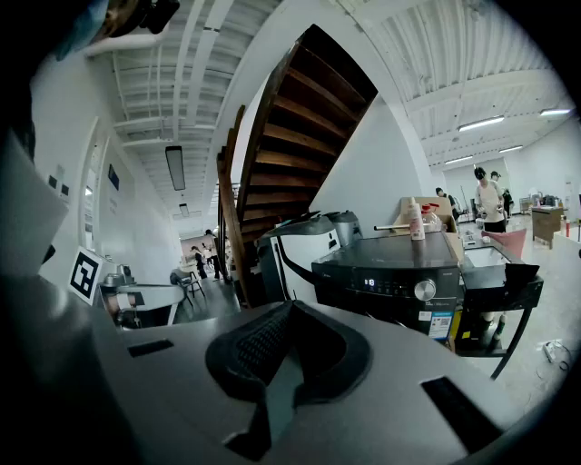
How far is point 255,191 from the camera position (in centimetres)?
168.1

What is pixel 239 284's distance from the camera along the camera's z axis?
1.94 meters

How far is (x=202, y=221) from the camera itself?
377.7cm

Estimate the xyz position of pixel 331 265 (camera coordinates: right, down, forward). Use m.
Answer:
(0.170, 0.137, 0.573)

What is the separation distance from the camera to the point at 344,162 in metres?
1.77

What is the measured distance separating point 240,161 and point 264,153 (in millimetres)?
569

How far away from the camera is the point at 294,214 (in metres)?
2.35

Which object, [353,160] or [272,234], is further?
[353,160]

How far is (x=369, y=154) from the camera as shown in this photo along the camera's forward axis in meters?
1.52

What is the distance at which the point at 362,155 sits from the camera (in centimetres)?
158.0

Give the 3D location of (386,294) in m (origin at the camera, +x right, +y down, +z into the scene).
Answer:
(0.313, 0.203, 0.384)

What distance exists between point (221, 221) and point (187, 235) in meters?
2.17

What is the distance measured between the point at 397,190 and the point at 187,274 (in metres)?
4.01

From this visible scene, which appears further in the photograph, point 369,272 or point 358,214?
point 358,214

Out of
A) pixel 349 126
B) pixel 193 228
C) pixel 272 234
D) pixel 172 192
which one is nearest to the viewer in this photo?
pixel 272 234

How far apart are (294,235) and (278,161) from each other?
955 millimetres

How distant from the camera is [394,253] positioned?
1.602 ft

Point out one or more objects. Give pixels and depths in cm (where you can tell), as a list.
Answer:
- wooden staircase (299, 119): 117.0 cm
- dial (425, 289)
